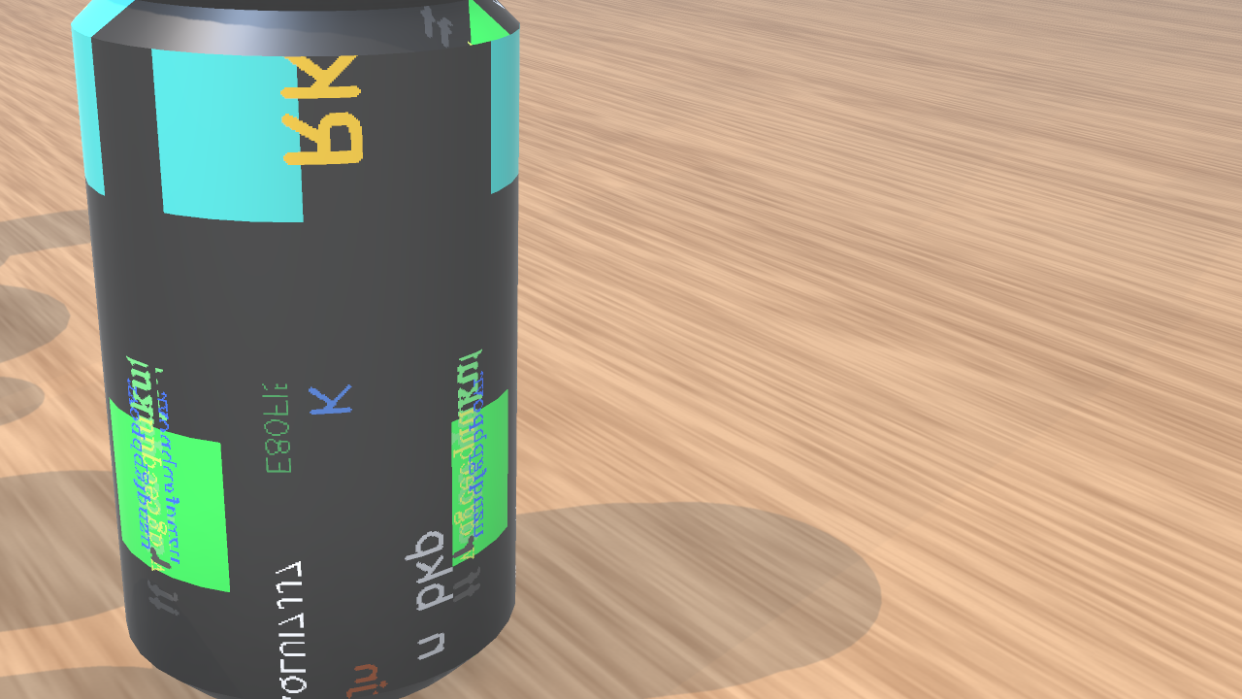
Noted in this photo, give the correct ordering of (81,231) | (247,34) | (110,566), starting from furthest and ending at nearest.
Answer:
(81,231) > (110,566) > (247,34)

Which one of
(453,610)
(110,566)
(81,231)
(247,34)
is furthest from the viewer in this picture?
(81,231)

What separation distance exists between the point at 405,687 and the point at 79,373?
168 mm

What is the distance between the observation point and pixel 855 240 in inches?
19.22

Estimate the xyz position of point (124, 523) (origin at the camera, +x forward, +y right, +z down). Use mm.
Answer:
(228, -75, 26)

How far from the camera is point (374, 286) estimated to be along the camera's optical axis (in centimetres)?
20.4

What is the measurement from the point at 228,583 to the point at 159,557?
0.49 inches

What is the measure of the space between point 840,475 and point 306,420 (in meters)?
0.143

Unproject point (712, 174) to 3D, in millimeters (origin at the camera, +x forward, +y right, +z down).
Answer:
(568, 34, -65)

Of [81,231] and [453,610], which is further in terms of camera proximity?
[81,231]

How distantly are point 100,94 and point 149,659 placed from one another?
8.6 centimetres

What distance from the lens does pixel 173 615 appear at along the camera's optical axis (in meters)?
0.223

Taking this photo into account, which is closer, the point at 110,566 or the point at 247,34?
the point at 247,34

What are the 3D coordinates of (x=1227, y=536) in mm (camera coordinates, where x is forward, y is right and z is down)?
(296, 118, 36)

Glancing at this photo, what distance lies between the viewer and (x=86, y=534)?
0.927ft

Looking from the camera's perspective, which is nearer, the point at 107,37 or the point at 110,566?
the point at 107,37

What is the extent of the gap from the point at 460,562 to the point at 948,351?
199mm

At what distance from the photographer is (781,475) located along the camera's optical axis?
317mm

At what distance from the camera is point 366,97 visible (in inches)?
7.68

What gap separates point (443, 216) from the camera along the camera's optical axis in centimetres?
20.7

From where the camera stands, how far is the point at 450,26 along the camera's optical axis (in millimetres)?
203

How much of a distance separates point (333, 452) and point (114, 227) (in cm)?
4.3

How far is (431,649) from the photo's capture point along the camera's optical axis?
228 mm
